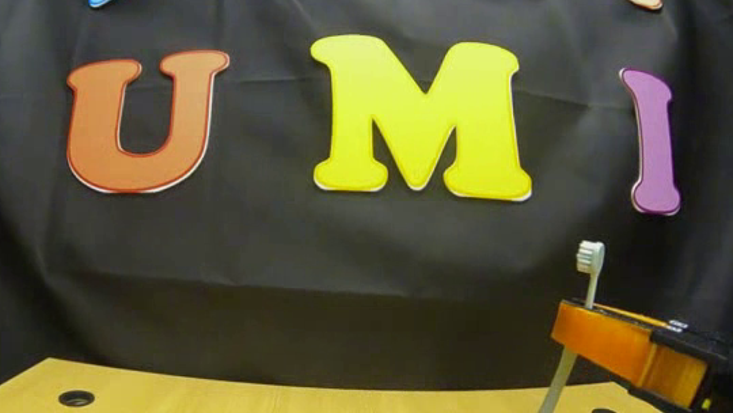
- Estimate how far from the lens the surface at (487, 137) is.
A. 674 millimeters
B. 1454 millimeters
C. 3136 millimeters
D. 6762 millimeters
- A. 674 millimeters
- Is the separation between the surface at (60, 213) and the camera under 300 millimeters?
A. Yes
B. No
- B. No
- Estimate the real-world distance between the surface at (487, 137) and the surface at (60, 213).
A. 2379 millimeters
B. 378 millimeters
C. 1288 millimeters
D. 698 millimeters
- D. 698 millimeters
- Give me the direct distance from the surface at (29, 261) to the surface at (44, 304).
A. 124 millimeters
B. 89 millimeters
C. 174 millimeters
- B. 89 millimeters
